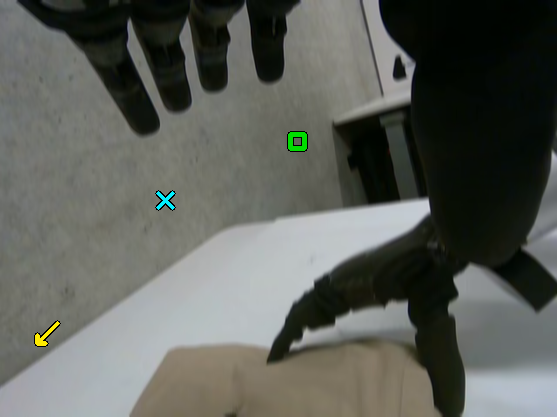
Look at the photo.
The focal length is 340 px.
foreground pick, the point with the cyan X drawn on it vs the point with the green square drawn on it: The point with the cyan X drawn on it.
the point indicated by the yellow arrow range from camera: 56.6 centimetres.
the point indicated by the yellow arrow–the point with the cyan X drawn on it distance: 37.7 centimetres.
